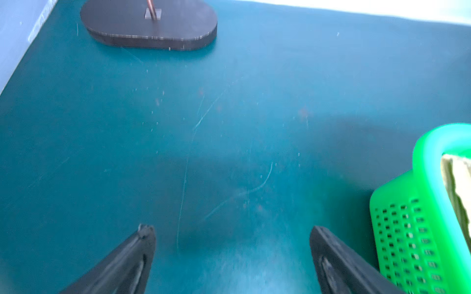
(1) What's the horizontal offset of the bright green basket at [424, 256] from the tool tip in this view (cm)?
Solution: 14.5 right
(2) Along the tool's pointing axis, how far past the tip is the bright green basket at [424, 256] (cm)?
Solution: 1.2
(3) Tell me the up/down offset of the bright green basket at [424, 256] relative to the end effector's line of sight in the wrist image. Measure in cm.
Solution: 4.0 down
